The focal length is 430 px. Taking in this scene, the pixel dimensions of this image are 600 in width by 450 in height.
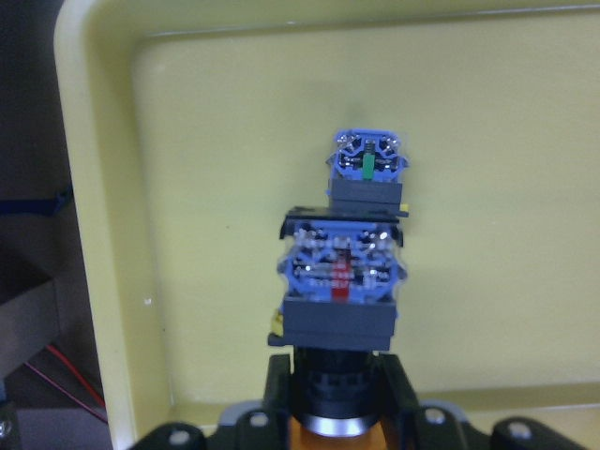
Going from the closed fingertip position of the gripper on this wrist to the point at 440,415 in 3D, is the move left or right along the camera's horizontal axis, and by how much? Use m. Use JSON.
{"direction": "right", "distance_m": 0.024}

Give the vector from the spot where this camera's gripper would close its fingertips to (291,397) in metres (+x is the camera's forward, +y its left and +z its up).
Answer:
(-0.030, 0.015, 0.008)

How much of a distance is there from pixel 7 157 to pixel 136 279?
0.098 m

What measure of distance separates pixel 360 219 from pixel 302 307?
0.032 m

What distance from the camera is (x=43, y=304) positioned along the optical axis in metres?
0.232

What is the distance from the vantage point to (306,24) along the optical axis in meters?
0.216

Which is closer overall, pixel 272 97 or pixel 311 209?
pixel 311 209

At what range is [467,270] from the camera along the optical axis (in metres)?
0.237

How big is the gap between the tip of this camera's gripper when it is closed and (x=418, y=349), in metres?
0.100

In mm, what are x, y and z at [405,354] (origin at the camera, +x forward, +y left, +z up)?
(244, -56, -75)

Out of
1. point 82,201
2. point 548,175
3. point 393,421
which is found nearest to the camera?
point 393,421

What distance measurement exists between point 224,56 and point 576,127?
0.606 ft

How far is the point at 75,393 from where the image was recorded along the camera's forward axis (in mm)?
249

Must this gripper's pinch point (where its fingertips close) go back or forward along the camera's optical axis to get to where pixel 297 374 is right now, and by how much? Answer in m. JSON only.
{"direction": "back", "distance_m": 0.020}

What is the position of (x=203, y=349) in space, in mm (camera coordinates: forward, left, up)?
(244, 57, -72)

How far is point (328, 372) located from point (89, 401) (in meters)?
0.190

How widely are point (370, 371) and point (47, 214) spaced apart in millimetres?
195

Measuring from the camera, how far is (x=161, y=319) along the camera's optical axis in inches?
9.40

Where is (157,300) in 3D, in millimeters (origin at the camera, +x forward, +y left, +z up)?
(236, 81, -43)

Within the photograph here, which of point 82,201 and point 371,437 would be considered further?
point 82,201

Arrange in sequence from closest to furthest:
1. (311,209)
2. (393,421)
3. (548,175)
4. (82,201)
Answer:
(393,421)
(311,209)
(82,201)
(548,175)

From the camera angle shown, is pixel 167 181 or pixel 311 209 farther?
pixel 167 181

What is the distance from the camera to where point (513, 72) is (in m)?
0.220

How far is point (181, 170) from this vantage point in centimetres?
22.8

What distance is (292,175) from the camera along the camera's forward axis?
0.750 ft

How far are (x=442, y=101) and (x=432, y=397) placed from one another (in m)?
0.164

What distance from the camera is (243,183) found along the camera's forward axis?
0.229 meters
